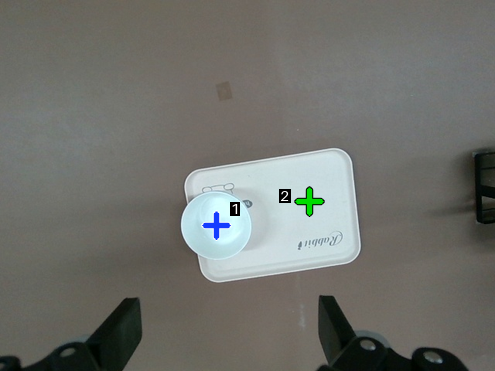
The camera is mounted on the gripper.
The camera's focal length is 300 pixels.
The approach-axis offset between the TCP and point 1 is 14.9 in.
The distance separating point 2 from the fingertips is 16.1 in.
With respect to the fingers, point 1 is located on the left.
